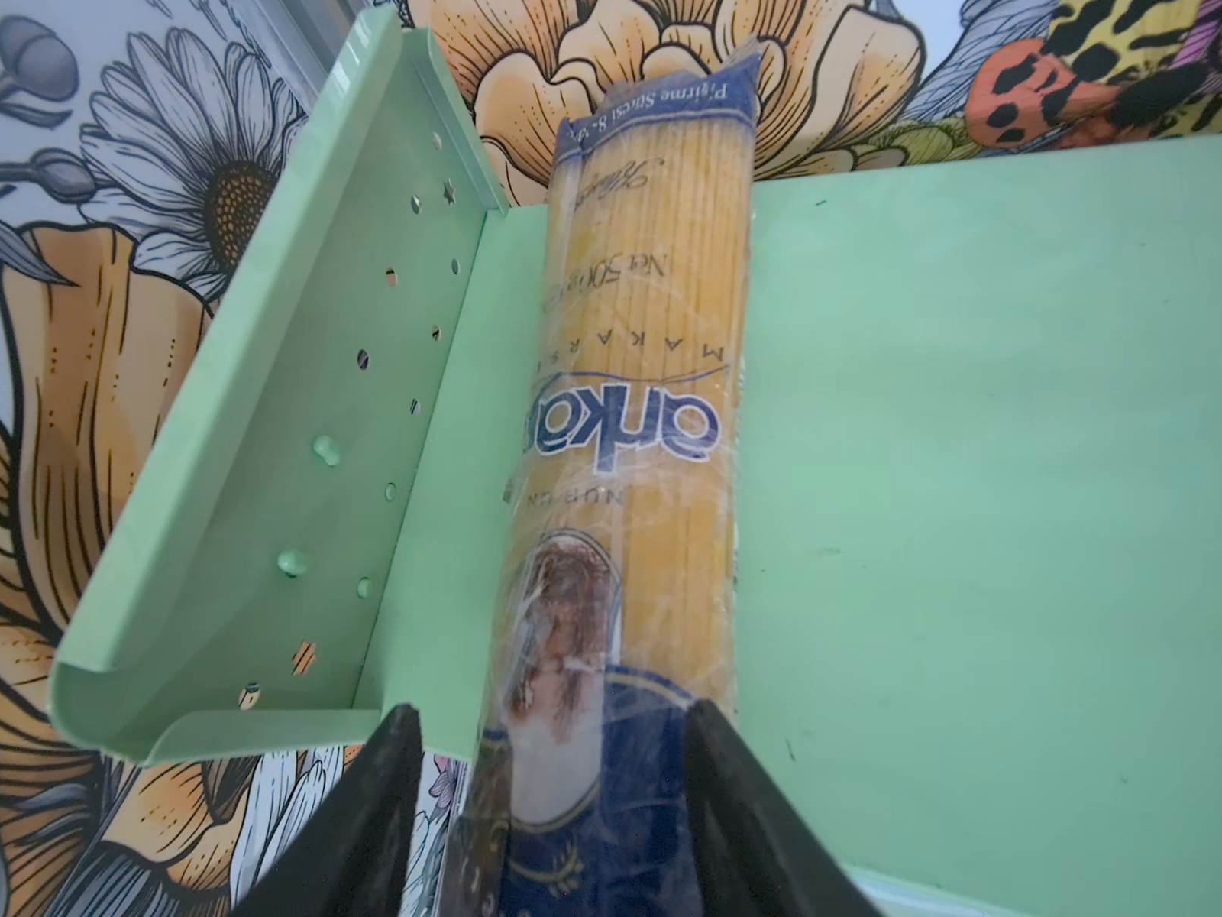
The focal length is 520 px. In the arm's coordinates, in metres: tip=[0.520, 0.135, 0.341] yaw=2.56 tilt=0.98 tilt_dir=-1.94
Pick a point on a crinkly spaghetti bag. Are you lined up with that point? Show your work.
Crinkly spaghetti bag: at (609, 635)
Spot straight below the gripper: (568, 738)
Error right in the picture: about 0.009 m
Error up in the picture: about 0.019 m
Picture right, in the arm's axes = (cos(yaw), sin(yaw)) = (cos(2.56), sin(2.56)) = (-0.836, 0.549)
Picture up, in the arm's axes = (-sin(yaw), cos(yaw)) = (-0.549, -0.836)
Move = error right * picture right + error up * picture up = 0.009 * (-0.836, 0.549) + 0.019 * (-0.549, -0.836) = (-0.018, -0.011) m
Target = tip + move = (0.520, 0.135) + (-0.018, -0.011) = (0.502, 0.124) m
Distance to move = sqrt((-0.018)^2 + (-0.011)^2) = 0.021 m
Lined up (within 0.02 m)? 0.021 >= 0.02, so no
